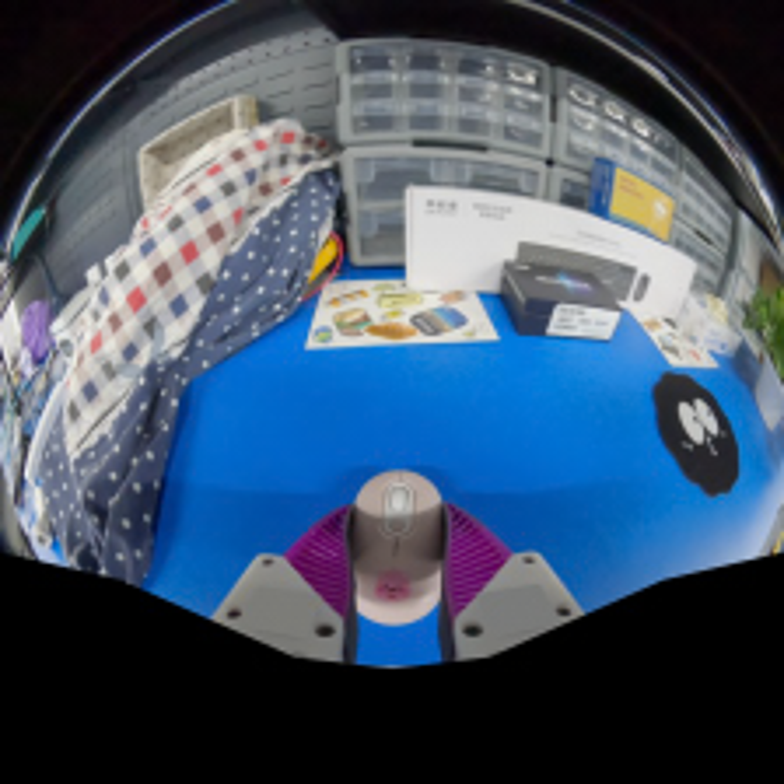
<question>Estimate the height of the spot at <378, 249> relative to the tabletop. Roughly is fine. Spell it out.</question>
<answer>Four centimetres</answer>
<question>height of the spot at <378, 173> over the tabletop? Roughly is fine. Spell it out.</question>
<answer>Sixteen centimetres</answer>
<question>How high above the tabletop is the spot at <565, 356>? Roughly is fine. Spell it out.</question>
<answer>Zero centimetres</answer>
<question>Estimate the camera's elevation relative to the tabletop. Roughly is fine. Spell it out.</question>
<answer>Twenty-one centimetres</answer>
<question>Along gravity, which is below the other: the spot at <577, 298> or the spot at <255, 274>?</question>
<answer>The spot at <577, 298></answer>
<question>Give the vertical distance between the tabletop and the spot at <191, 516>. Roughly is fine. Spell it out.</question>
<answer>Zero centimetres</answer>
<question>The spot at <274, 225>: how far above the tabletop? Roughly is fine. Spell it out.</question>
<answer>Twelve centimetres</answer>
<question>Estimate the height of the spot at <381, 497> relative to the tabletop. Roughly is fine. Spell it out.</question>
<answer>Seven centimetres</answer>
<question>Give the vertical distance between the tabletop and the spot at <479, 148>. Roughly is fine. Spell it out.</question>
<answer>Twenty centimetres</answer>
